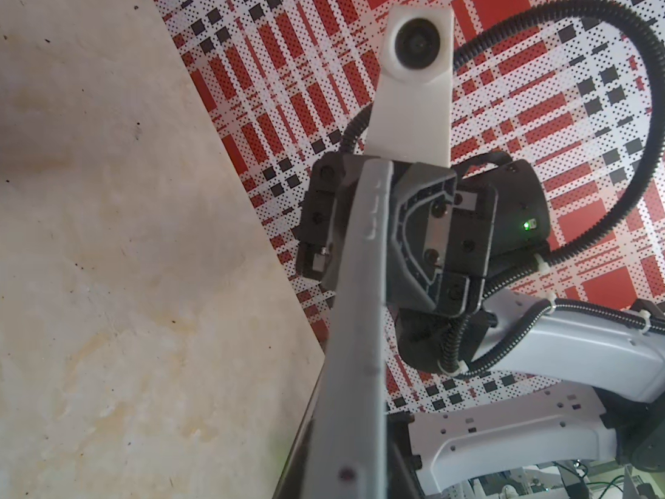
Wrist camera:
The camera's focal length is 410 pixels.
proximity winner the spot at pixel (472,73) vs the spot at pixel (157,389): spot at pixel (157,389)
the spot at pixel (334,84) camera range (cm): 67
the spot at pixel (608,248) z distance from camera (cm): 66
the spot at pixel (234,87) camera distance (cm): 70
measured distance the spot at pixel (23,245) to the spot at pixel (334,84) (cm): 50
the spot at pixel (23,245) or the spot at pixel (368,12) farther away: spot at pixel (368,12)
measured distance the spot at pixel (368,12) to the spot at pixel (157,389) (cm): 57
